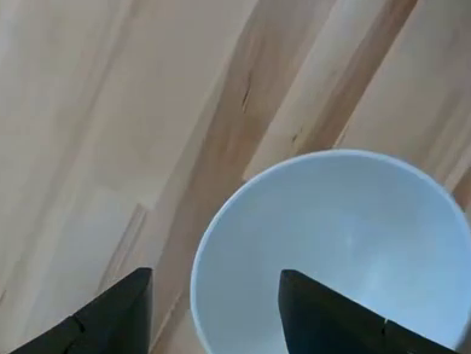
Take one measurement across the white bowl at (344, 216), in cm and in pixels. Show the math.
True span ~ 15.2 cm
Edge pixels: (197, 330), (463, 212)
Span in pixels = sqrt((463 - 197)**2 + (330 - 212)**2) = 291 px
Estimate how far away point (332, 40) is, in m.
0.248
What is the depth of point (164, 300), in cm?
29.7
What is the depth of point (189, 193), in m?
0.276
